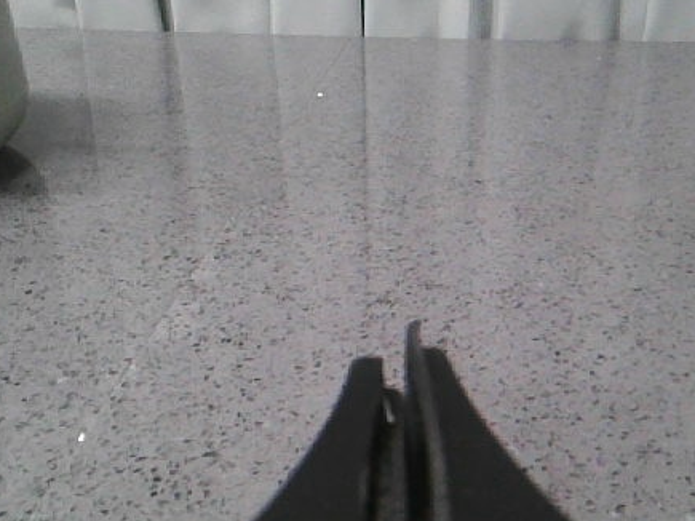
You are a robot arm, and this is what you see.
<question>Does the spot at pixel x=369, y=10 or the spot at pixel x=66, y=414 sit farther from the camera? Reply in plain English.</question>
<answer>The spot at pixel x=369, y=10, I'd say.</answer>
<question>In the actual world, the spot at pixel x=66, y=414 is how far from the spot at pixel x=369, y=10? Reply in plain English.</question>
<answer>About 569mm, straight-line.</answer>
<question>What is the true 3D distance from the spot at pixel x=483, y=393 to the spot at pixel x=0, y=136? Reply in plain English.</question>
<answer>~305mm</answer>
<question>From the camera, how far is the spot at pixel x=253, y=187? Reply in plain English.</question>
<answer>That's 427mm.</answer>
<question>Is the spot at pixel x=683, y=254 more than 600mm from where the picture was taken? Yes or no?</question>
<answer>No</answer>
